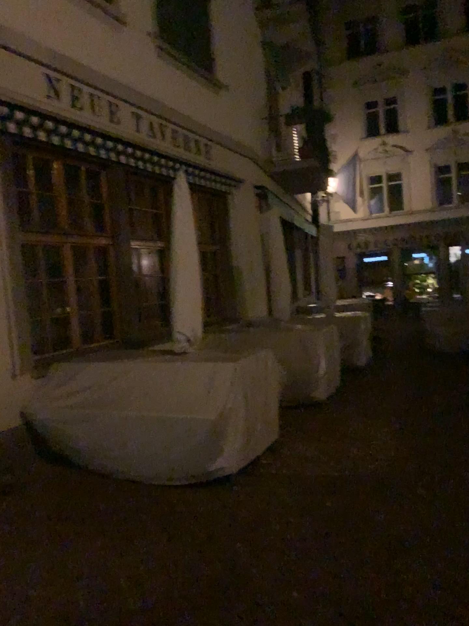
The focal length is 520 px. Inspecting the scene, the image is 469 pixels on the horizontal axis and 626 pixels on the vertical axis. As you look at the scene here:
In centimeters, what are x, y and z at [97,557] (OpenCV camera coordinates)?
(-75, 139, 287)

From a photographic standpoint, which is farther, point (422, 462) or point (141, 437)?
point (422, 462)

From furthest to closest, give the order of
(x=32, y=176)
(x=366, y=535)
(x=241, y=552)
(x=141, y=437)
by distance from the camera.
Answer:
(x=32, y=176) → (x=141, y=437) → (x=366, y=535) → (x=241, y=552)

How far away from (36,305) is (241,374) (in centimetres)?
195

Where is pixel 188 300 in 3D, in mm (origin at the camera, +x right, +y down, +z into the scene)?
(-383, -45, 4387)

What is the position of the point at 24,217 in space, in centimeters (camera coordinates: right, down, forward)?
(-181, -77, 450)

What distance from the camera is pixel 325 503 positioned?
11.5 ft

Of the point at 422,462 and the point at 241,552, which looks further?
the point at 422,462

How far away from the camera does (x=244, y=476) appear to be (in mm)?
3984

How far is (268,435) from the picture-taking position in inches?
179

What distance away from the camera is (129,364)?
14.0 ft

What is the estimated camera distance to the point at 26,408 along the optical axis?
4.29m

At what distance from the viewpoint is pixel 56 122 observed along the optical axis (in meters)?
4.59

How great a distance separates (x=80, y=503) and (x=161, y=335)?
173 cm

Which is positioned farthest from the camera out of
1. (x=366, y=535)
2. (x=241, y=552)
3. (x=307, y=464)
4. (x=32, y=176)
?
(x=32, y=176)

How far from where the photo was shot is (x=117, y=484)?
3.89m

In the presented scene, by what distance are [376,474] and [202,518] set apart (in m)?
1.47

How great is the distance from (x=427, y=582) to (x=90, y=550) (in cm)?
182

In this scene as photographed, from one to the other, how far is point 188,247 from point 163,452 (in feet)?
5.40

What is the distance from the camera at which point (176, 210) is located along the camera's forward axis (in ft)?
13.9

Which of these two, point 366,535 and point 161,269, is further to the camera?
point 161,269

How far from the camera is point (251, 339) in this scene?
4.85m

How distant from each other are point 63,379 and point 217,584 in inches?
91.3
